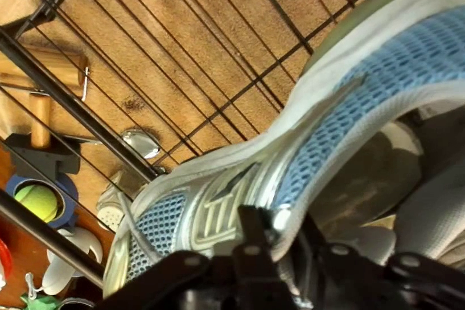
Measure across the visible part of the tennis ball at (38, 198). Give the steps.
Actual size ~ 6.1 cm
Opposite edges: (24, 187), (56, 213)
Size in the image = sqrt((56 - 24)**2 + (213 - 187)**2) = 41 px
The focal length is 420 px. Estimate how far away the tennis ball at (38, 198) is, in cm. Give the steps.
Distance from the camera = focal length * actual size / size in the image = 420 * 6.1 / 41 = 62.5 cm
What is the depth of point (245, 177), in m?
0.169
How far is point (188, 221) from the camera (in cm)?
18.2
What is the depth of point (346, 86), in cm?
15.1
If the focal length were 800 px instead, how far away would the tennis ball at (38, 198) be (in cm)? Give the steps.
Distance from the camera = focal length * actual size / size in the image = 800 * 6.1 / 41 = 119.0 cm
